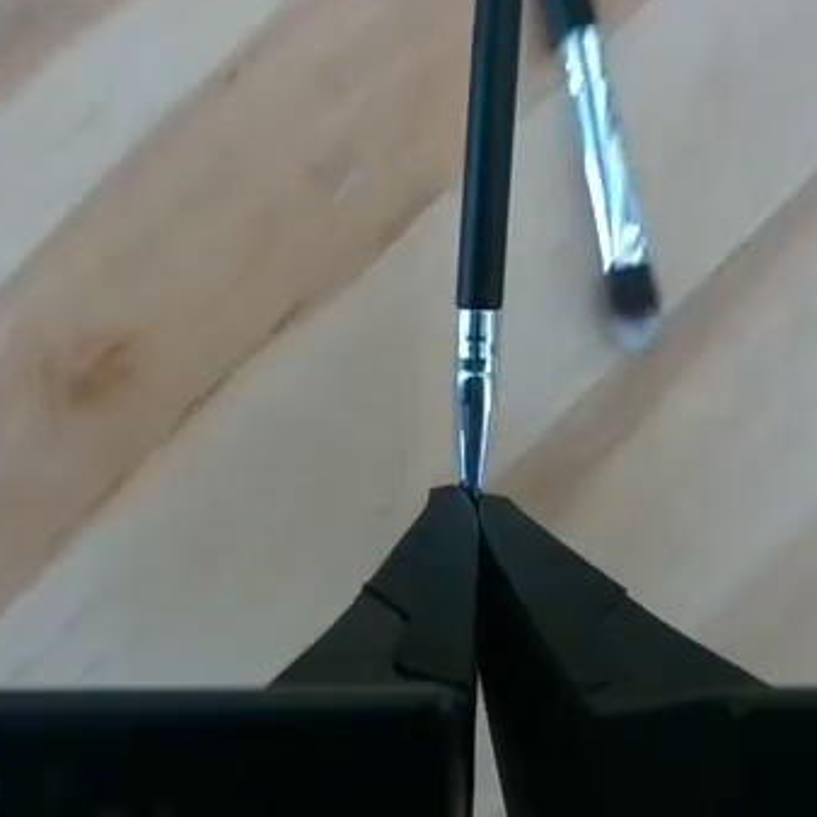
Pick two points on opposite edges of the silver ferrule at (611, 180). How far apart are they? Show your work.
Real span ≈ 4.3 cm
Endpoints: (580, 27), (628, 264)
Apparent span = sqrt((628 - 580)^2 + (264 - 27)^2) = 242 px
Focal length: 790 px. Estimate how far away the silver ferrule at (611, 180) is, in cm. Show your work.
Distance from the camera = focal length * real span / apparent span = 790 * 4.3 / 242 = 14.0 cm
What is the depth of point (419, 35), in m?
0.138
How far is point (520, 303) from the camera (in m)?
0.143
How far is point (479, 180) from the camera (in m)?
0.137
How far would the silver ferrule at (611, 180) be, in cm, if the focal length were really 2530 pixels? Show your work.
Distance from the camera = focal length * real span / apparent span = 2530 * 4.3 / 242 = 45.0 cm
